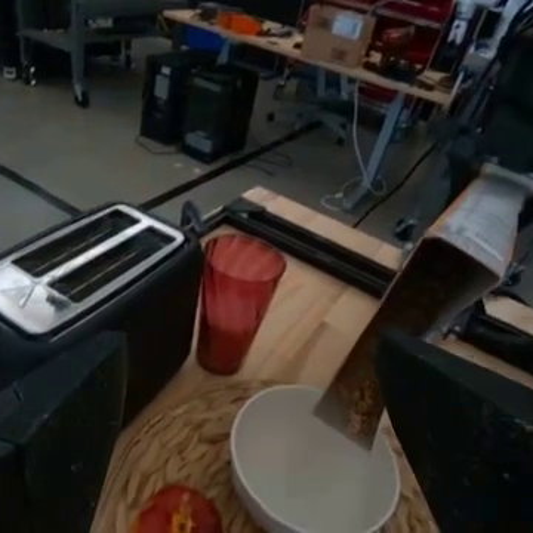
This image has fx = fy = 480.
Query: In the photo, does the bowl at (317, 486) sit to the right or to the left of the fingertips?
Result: right
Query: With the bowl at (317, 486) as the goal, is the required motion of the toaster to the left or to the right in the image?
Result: right
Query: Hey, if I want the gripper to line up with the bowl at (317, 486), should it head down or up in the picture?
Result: down
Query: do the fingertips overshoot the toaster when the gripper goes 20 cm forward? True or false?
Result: false
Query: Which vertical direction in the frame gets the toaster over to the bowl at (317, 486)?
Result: down
